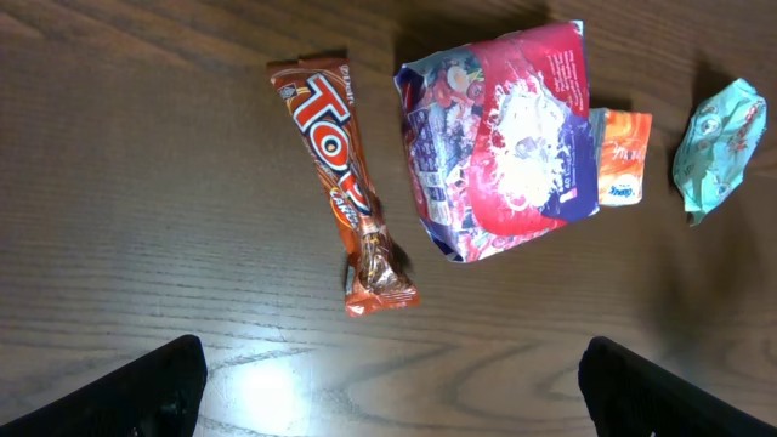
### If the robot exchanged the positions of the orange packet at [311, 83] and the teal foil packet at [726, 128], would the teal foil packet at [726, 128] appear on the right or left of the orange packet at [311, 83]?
Left.

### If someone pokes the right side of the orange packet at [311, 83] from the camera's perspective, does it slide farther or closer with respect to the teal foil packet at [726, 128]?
Farther.

